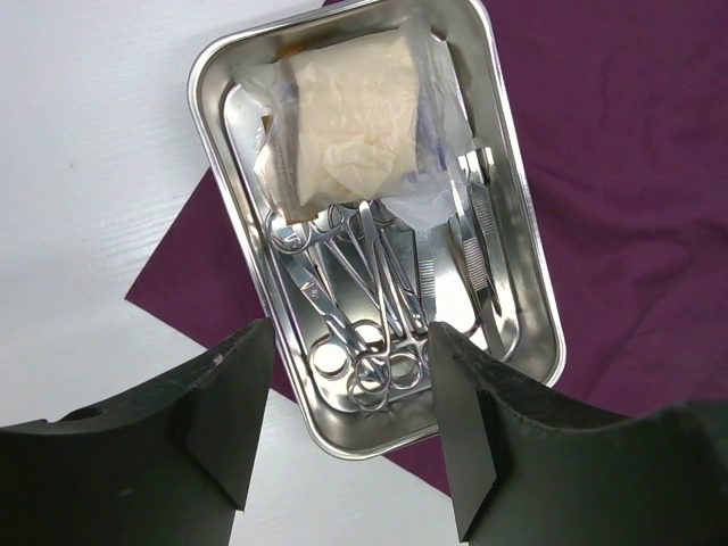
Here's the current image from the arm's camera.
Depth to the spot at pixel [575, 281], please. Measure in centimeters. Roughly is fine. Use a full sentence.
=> Seen from the camera, the spot at pixel [575, 281] lies at a depth of 30 centimeters.
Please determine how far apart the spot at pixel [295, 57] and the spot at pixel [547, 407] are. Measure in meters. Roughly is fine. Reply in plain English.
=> Straight-line distance, the spot at pixel [295, 57] to the spot at pixel [547, 407]: 0.22 meters.
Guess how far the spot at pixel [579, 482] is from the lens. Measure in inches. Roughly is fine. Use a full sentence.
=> The range from the camera to the spot at pixel [579, 482] is 2 inches.
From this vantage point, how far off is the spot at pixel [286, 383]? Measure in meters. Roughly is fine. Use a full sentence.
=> The camera is separated from the spot at pixel [286, 383] by 0.29 meters.
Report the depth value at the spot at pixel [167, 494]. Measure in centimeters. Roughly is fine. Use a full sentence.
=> Relative to the camera, the spot at pixel [167, 494] sits at a depth of 7 centimeters.
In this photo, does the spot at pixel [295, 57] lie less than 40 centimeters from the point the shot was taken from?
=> Yes
